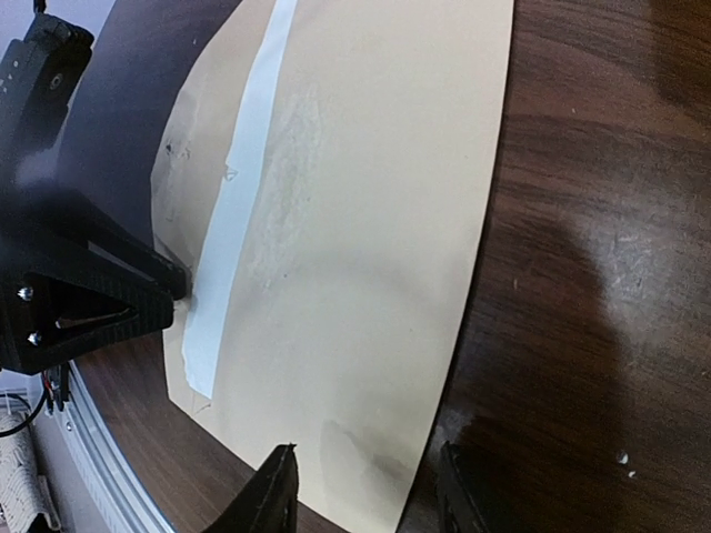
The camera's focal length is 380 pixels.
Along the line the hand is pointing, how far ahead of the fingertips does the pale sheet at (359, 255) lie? 4.3 centimeters.
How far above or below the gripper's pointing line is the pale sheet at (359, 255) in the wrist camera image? Up by 4.4 centimeters.
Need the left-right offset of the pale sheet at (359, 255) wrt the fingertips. Left by 0.2 centimeters.
